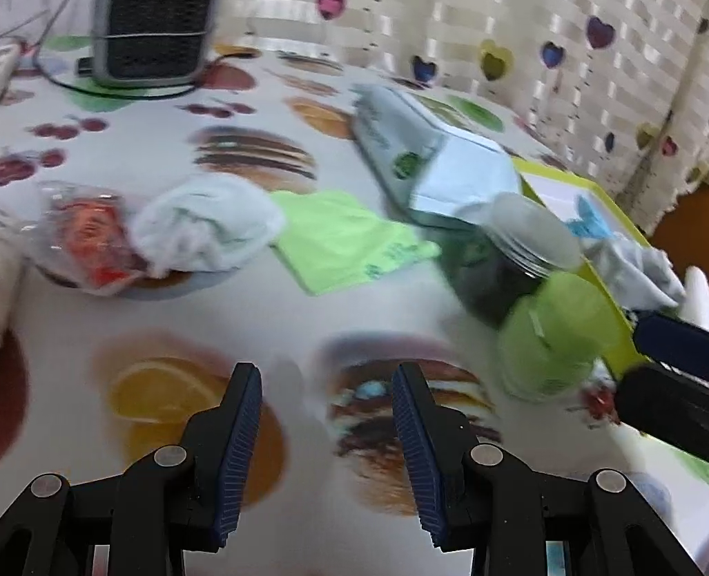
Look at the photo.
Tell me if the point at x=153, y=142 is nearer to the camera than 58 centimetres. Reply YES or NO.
YES

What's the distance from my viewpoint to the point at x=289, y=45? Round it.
53 centimetres

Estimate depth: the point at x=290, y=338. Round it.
21 centimetres

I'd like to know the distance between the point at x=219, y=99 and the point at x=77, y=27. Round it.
35 centimetres

